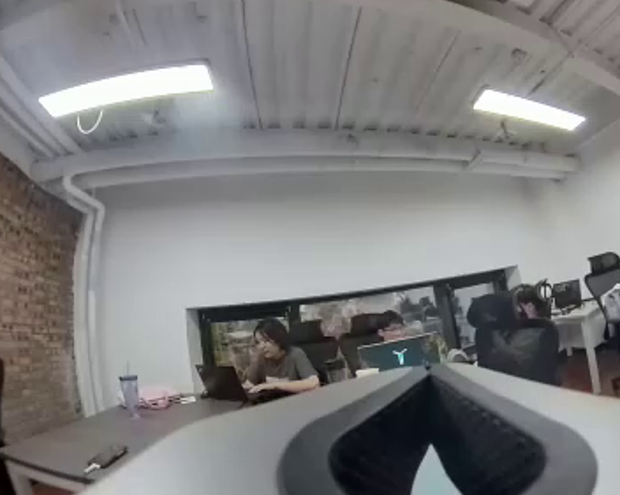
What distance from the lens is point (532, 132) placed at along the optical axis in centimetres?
213.6

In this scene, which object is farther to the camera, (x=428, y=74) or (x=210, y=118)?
(x=210, y=118)

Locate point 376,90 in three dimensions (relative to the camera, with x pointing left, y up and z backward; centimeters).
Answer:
(-47.7, 131.7, -197.7)

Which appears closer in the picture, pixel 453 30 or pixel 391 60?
pixel 453 30

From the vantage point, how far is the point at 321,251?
2523mm

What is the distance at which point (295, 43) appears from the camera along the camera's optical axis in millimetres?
1593

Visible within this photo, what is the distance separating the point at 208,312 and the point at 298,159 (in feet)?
5.46

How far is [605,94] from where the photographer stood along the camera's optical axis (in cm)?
132.9

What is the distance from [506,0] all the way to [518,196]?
2.38 m

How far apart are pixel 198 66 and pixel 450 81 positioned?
1.87 metres

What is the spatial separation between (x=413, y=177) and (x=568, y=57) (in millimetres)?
1859

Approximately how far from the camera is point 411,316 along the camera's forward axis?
2.55m

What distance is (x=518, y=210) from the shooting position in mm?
2537

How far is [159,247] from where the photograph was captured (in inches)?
98.86

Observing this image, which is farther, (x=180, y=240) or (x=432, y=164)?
(x=180, y=240)

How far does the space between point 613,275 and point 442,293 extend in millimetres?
1687

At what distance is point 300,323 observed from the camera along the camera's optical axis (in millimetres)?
2116

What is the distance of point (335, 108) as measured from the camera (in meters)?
2.22

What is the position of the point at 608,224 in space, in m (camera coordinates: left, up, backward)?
(-3.024, 0.221, -1.601)

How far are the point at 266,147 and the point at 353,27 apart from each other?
1.04 m

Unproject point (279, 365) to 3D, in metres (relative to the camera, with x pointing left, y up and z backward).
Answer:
(0.236, -0.789, -1.793)
